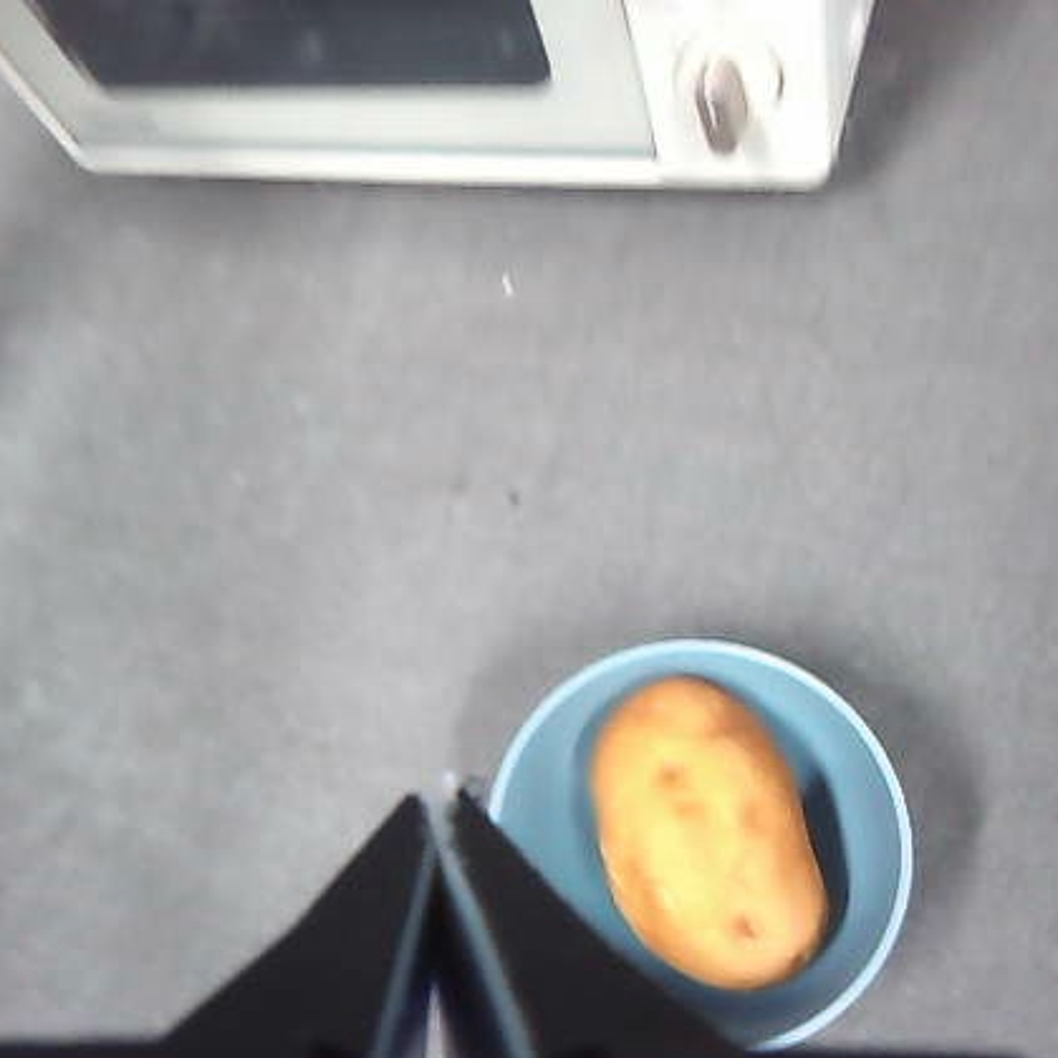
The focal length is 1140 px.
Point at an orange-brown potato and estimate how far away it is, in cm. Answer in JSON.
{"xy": [705, 829], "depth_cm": 32.7}
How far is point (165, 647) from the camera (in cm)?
48.2
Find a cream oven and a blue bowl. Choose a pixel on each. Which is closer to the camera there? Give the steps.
Cream oven: pixel (374, 77), depth ≈ 45.8 cm
Blue bowl: pixel (877, 837), depth ≈ 33.1 cm
Comparison: 33.1 < 45.8
Closer: blue bowl
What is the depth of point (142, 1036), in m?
0.423
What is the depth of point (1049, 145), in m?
0.438
